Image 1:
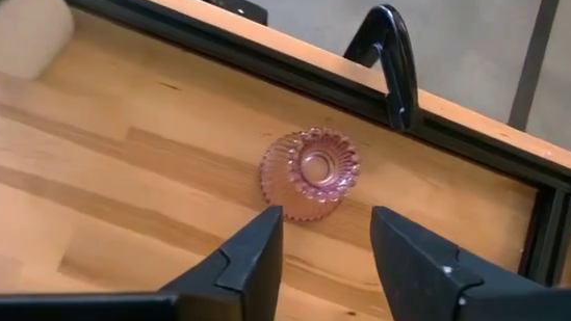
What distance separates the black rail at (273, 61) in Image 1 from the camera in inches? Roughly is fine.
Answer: 10 in.
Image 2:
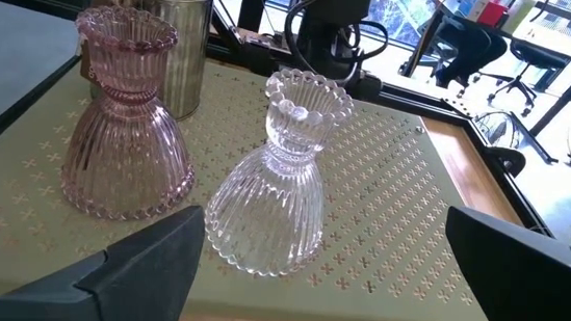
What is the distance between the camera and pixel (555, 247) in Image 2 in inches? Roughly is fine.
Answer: 3 in.
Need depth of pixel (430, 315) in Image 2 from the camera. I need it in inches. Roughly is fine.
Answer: 7 in.
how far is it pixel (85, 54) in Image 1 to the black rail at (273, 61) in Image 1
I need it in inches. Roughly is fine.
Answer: 6 in.
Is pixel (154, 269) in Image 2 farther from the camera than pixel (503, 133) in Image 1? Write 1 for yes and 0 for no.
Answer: 0
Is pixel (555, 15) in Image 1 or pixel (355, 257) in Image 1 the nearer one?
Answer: Pixel (355, 257) in Image 1.
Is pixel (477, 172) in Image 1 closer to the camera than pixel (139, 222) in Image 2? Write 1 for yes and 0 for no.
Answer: 0
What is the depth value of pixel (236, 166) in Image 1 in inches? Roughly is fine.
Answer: 10 in.
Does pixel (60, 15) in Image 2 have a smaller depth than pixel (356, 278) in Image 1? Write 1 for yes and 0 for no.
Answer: 0
